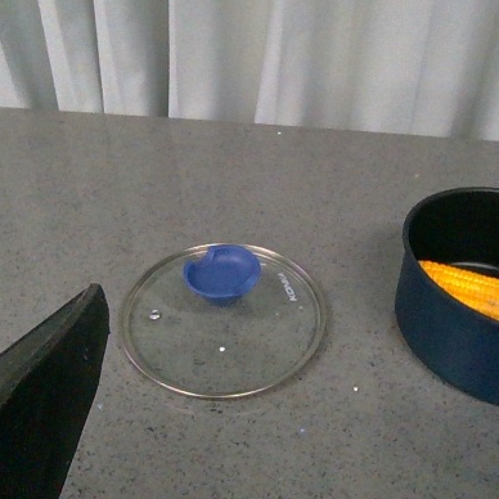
Is the corn right of the gripper or left of it?
right
Am I, at my fingertips, closer than 140 millimetres to the lid seen at (x=224, y=319)? True or false?
false
Report the distance the corn lies ahead of the fingertips along the gripper's heading. A rough figure will do. Say it as you would aloud.
two hundred thirty millimetres
